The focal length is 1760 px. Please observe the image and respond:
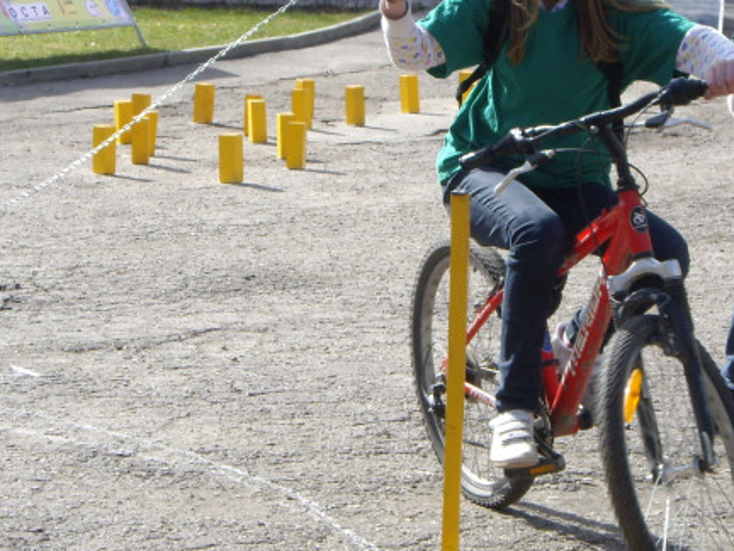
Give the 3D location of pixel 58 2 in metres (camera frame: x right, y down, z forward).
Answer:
(-2.82, -2.49, 16.18)

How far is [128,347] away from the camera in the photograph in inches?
267

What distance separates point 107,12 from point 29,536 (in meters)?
12.3

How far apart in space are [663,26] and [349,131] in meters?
7.68

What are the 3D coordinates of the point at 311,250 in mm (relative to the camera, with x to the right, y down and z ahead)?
(-268, -120, 8572)

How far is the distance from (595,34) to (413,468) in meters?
1.52

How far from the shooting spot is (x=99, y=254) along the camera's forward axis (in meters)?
8.43

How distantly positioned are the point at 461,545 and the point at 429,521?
0.49 ft

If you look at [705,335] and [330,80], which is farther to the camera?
[330,80]

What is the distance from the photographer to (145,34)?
1765 centimetres

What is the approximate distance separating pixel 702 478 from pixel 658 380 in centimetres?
27

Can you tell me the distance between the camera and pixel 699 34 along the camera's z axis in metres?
4.56

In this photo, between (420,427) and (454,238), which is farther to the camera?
(420,427)

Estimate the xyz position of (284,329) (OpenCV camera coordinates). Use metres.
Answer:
(-0.33, 0.22, 7.11)

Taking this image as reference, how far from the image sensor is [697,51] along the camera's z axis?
453 centimetres

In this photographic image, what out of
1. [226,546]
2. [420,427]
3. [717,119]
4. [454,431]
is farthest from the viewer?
[717,119]

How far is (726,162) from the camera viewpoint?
1111 cm

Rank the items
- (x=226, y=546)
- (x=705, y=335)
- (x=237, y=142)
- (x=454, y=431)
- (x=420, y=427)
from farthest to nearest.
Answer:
(x=237, y=142) → (x=705, y=335) → (x=420, y=427) → (x=226, y=546) → (x=454, y=431)

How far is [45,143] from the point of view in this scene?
11.7m

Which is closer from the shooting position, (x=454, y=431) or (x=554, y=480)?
(x=454, y=431)

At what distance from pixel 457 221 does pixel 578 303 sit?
358cm

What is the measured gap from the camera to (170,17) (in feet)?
63.8

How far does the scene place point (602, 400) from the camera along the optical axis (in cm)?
410
